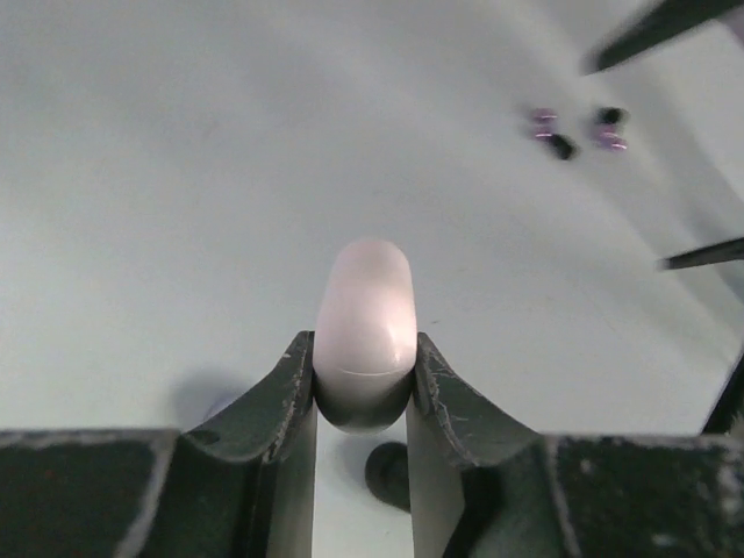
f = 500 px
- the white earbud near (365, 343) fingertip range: 4.2 cm
